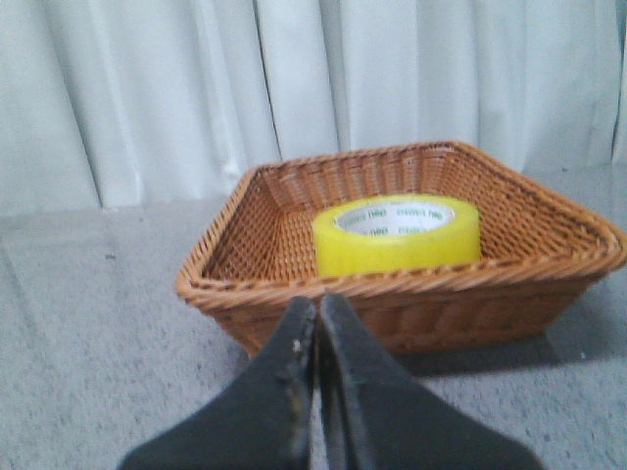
Question: How far into the scene is the spot at [313, 29], counting from the camera? Report lengths in m. Round it. Format: JSON
Answer: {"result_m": 0.60}

Question: Which is closer: the spot at [295, 268], the spot at [240, 111]? Format: JSON
Answer: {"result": "spot at [295, 268]"}

Question: I need to know which is nearer the camera, the spot at [339, 213] or the spot at [76, 262]. Format: JSON
Answer: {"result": "spot at [339, 213]"}

Question: What's the camera's distance to the spot at [112, 423]? Report lengths in m. Round it. Format: JSON
Answer: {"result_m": 0.26}

Question: Need depth of the spot at [249, 255] from the camera. Report lengths in m. Round it. Format: JSON
Answer: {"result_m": 0.37}

Question: How distant is the spot at [339, 213] from the spot at [76, 262]? Report lengths in m. Round it. Format: JSON
Answer: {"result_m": 0.31}

